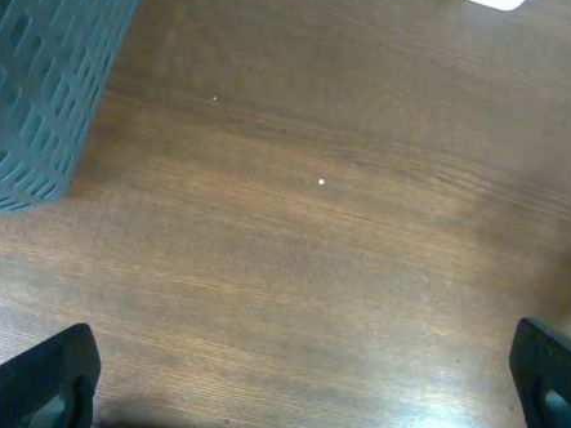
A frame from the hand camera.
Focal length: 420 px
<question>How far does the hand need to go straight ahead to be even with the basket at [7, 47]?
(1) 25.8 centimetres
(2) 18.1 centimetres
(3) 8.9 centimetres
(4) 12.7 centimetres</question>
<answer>(2) 18.1 centimetres</answer>
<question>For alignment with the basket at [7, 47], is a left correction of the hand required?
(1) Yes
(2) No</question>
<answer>(1) Yes</answer>
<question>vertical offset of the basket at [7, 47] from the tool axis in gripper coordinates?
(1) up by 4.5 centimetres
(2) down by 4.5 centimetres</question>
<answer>(1) up by 4.5 centimetres</answer>
